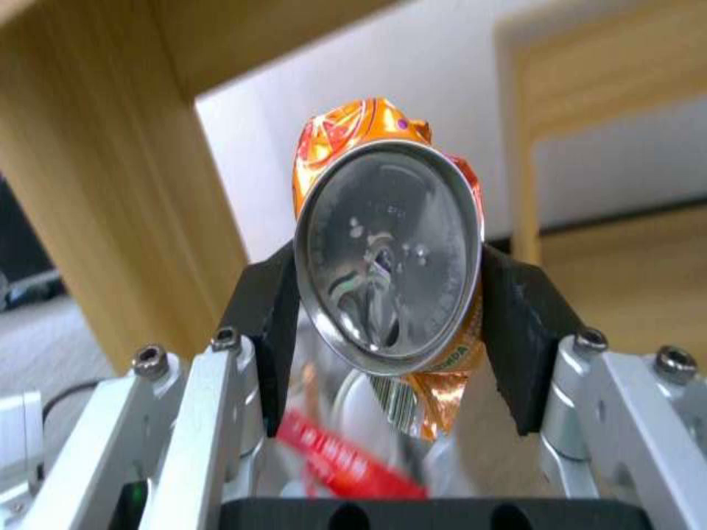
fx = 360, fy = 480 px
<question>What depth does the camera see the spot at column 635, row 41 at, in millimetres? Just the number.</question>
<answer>393</answer>
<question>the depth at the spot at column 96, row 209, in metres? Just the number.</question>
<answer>0.574</answer>
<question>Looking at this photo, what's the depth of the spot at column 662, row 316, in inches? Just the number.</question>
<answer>22.5</answer>
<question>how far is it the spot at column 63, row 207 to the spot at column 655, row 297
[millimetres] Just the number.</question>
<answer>963</answer>
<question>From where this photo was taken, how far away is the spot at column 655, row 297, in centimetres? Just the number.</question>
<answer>60.4</answer>
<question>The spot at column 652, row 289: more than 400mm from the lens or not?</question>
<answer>yes</answer>
